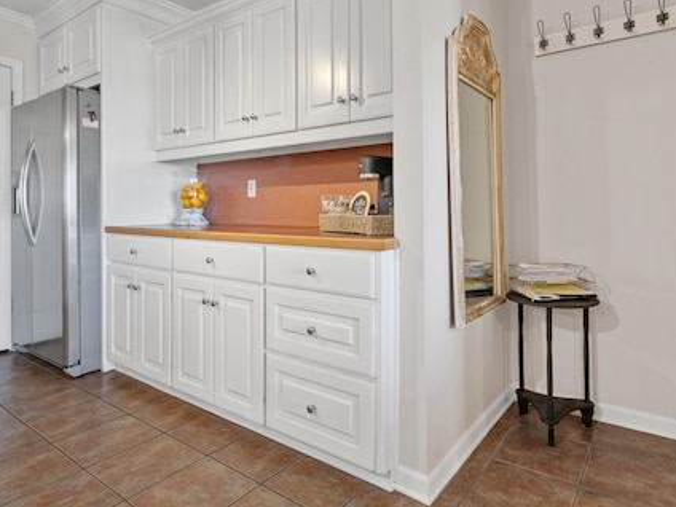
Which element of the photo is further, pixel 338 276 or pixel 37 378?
pixel 37 378

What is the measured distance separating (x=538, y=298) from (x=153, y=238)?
6.77ft

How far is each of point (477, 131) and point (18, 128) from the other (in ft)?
10.5

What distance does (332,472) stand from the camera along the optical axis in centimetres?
189

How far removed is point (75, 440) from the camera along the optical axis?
224 centimetres

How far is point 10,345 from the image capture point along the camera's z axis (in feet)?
12.0

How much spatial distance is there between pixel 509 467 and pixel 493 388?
45 centimetres

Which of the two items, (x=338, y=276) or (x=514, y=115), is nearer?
(x=338, y=276)

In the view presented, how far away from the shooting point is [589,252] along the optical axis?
215 cm

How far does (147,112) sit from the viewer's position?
3269mm

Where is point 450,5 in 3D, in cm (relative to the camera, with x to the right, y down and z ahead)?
(45, -98, 175)

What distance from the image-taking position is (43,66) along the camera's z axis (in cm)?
358

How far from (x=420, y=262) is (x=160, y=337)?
1.69 m

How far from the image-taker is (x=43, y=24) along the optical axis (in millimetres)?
3518

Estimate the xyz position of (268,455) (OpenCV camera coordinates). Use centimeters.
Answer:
(-28, 86, 204)

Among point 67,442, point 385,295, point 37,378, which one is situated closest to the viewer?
point 385,295

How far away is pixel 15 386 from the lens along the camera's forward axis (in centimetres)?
296

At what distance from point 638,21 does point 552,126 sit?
57 centimetres

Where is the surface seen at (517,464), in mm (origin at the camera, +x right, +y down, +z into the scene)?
(740, 862, 1862)

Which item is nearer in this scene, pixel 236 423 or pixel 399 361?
pixel 399 361

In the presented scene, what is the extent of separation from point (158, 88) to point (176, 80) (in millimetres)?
210

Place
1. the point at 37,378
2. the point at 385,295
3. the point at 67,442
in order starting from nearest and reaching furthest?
1. the point at 385,295
2. the point at 67,442
3. the point at 37,378

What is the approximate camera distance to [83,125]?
2.99 metres
